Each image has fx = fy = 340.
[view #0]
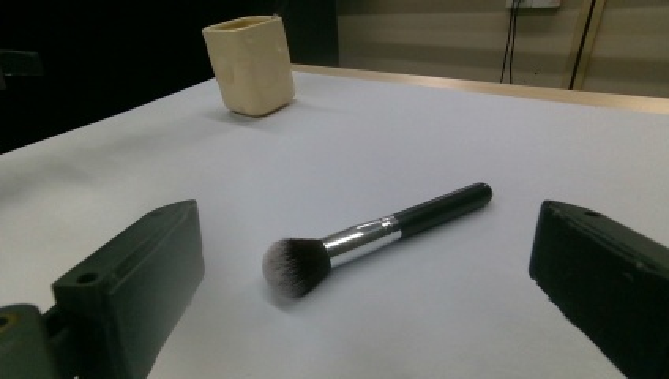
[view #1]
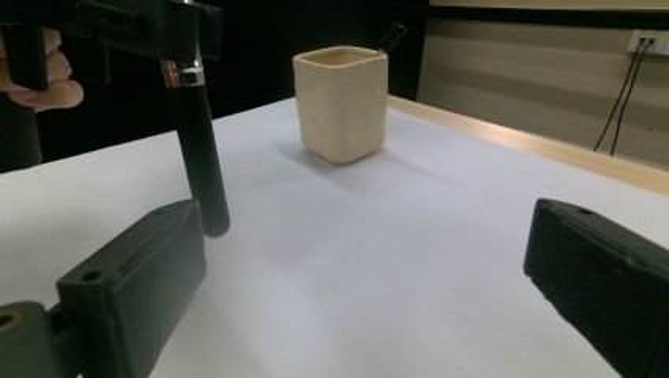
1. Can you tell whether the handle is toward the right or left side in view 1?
left
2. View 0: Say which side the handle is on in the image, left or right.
right
